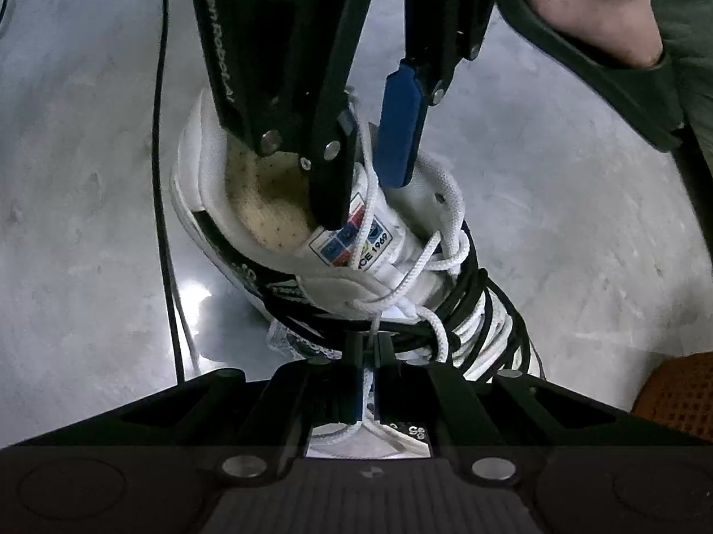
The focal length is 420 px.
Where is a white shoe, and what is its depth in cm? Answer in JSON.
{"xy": [416, 282], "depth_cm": 19.0}
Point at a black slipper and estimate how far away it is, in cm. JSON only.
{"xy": [644, 96], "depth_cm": 35.4}
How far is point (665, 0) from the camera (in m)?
0.302
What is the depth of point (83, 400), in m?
0.209
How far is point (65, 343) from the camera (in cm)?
21.1
